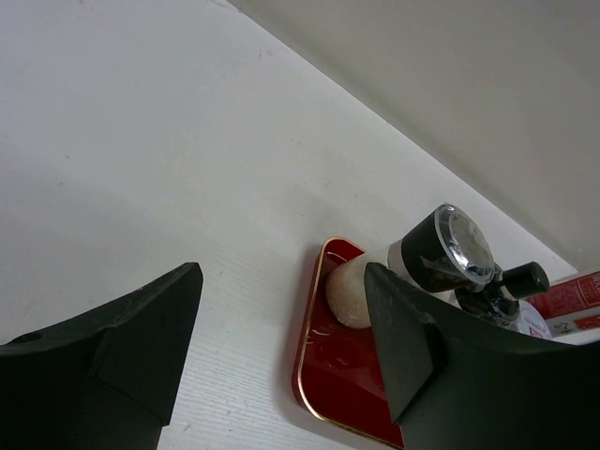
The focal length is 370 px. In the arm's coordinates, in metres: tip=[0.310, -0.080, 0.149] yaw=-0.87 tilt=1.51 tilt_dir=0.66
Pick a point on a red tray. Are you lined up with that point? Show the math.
Red tray: pixel (336, 377)
Spot straight below the gripper: (168, 353)
Error right in the picture ≈ 0.140 m
Error up in the picture ≈ 0.003 m
Picture right, in the arm's axes = (cos(yaw), sin(yaw)) = (cos(-0.87), sin(-0.87)) = (0.645, -0.764)
Picture up, in the arm's axes = (-sin(yaw), cos(yaw)) = (0.764, 0.645)
Move = error right * picture right + error up * picture up = 0.140 * (0.645, -0.764) + 0.003 * (0.764, 0.645) = (0.093, -0.105) m
Goal = tip + move = (0.310, -0.080) + (0.093, -0.105) = (0.403, -0.185) m
Distance to move = sqrt(0.093^2 + (-0.105)^2) = 0.140 m
Lined up (within 0.02 m)? 0.140 >= 0.02, so no
